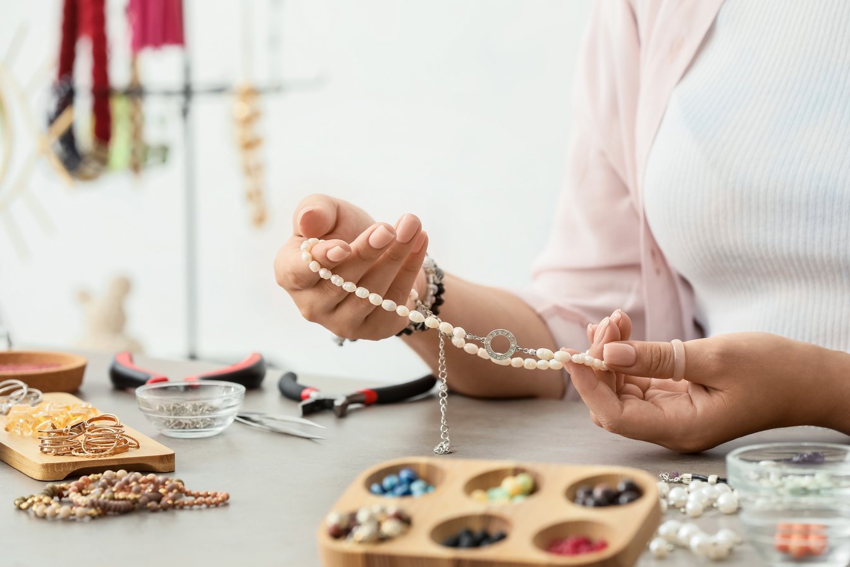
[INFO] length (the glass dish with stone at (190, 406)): 7.0 centimeters
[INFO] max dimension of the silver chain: 10.2 centimeters
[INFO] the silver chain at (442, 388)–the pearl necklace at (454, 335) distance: 4.8 centimeters
